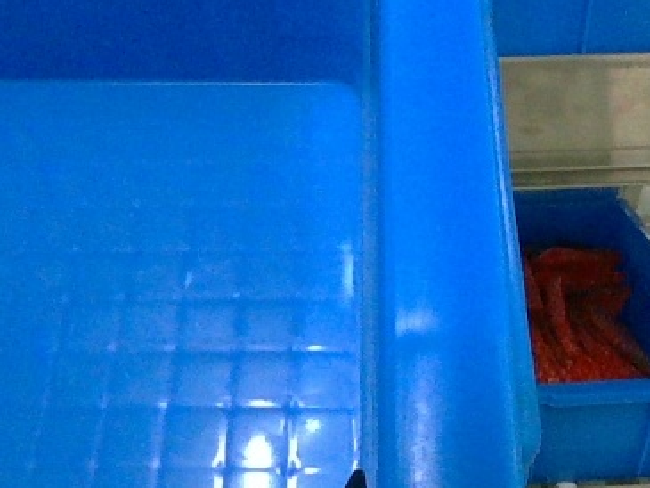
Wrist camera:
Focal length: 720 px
From where this photo was taken, how far away is point x=405, y=481 (mm)?
Its depth is about 75 millimetres.
Point x=479, y=307 — depth (mm)?
Approximately 84 millimetres.
I'd like the distance from the camera to point x=164, y=232. Use mm.
The depth is 284 millimetres.
